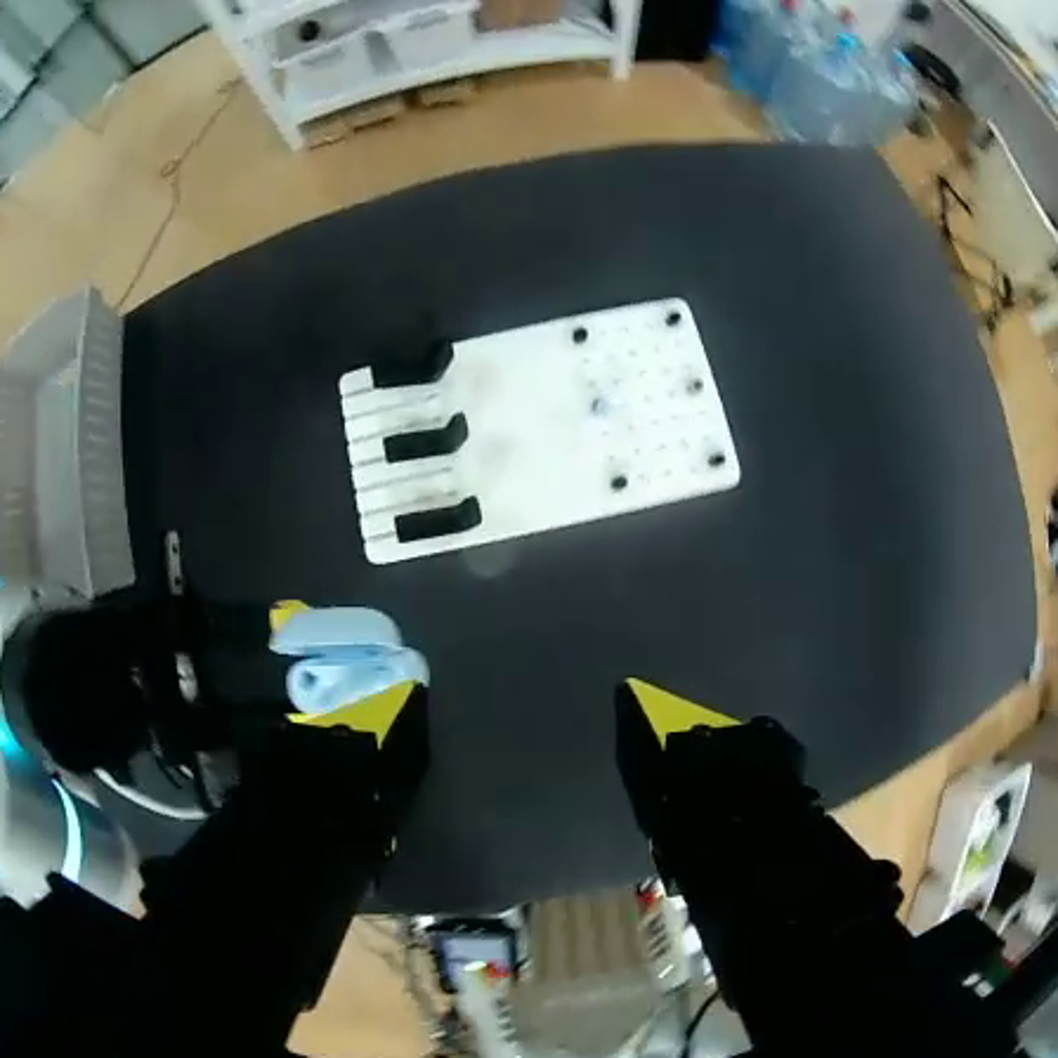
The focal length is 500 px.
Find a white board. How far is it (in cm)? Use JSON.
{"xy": [596, 412], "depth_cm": 37.4}
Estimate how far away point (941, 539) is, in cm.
37.0
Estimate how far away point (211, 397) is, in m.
0.383
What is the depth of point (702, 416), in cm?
37.4
